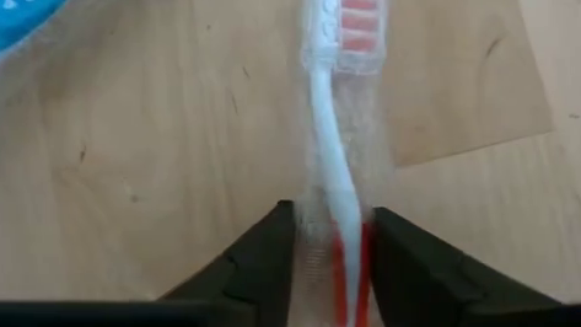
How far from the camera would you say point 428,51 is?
4.14 inches

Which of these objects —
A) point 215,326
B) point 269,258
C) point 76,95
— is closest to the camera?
point 215,326

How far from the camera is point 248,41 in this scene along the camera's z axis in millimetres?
104

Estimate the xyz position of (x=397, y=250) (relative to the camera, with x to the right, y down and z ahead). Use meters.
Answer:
(0.021, 0.017, 0.081)

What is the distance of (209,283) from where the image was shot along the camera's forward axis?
0.209 ft

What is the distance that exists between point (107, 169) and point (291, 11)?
64 mm

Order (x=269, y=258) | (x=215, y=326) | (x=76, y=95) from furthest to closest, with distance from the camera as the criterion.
(x=76, y=95) → (x=269, y=258) → (x=215, y=326)

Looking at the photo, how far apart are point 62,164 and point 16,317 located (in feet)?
0.252

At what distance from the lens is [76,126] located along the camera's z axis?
102 mm

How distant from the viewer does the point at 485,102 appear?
10.7 cm

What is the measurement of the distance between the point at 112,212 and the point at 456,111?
0.311ft

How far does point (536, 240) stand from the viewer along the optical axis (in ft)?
0.356

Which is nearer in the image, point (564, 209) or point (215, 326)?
point (215, 326)

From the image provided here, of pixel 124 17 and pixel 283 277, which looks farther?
pixel 124 17

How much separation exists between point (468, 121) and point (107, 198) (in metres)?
0.098

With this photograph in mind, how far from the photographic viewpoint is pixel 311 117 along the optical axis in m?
0.104

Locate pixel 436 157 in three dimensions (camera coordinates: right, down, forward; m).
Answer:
(0.038, -0.001, 0.104)

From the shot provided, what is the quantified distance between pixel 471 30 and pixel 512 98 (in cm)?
2.2

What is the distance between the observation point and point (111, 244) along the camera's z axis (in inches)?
4.09

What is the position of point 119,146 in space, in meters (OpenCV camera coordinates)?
(-0.045, -0.004, 0.104)

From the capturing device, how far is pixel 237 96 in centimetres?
10.4
